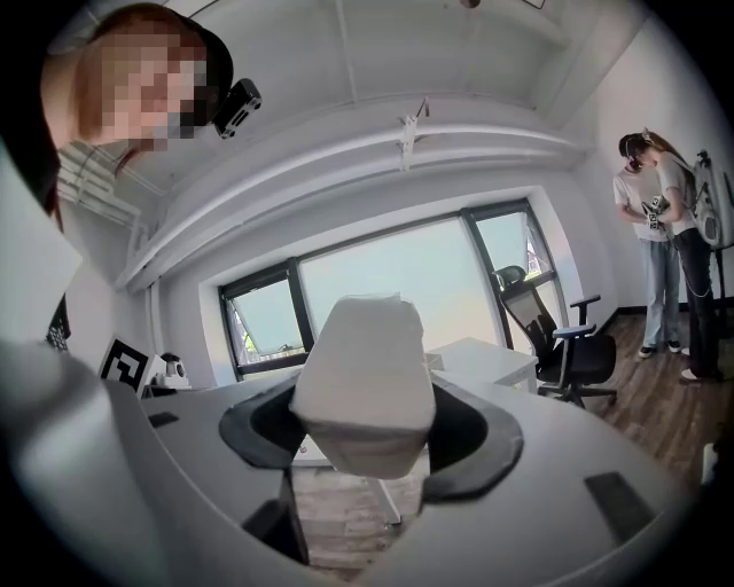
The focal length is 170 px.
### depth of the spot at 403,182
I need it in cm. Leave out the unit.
114.7

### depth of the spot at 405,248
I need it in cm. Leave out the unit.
145.8

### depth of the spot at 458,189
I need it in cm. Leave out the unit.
111.6

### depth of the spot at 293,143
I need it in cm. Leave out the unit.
63.8

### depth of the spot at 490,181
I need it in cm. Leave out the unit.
110.5

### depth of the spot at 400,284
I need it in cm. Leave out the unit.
142.9

